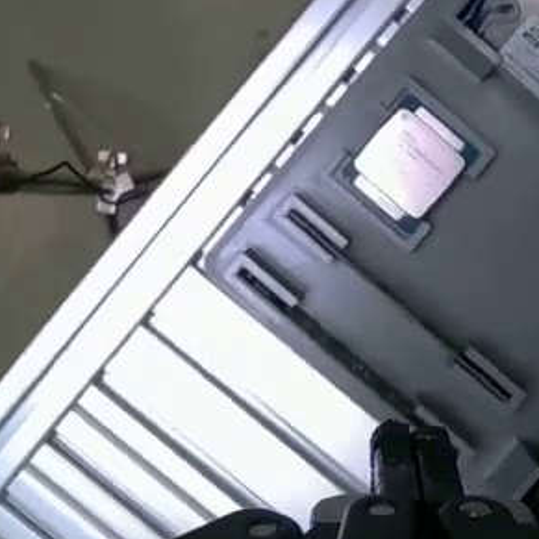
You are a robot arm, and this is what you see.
<question>Verify: width of the processor chip at 410,163 > 0.1 m? (yes/no)</question>
<answer>no</answer>
